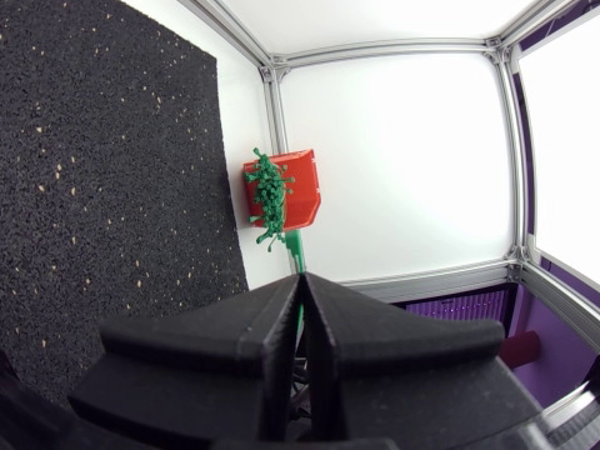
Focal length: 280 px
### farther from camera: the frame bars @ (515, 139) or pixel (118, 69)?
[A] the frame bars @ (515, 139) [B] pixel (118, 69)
[A]

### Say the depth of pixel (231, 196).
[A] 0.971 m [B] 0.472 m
[B]

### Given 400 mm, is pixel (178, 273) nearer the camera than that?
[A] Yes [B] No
[A]

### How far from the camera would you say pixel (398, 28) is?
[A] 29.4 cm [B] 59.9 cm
[B]

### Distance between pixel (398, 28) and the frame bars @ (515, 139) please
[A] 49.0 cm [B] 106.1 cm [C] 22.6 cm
[A]

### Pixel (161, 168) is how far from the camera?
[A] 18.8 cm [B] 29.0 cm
[B]

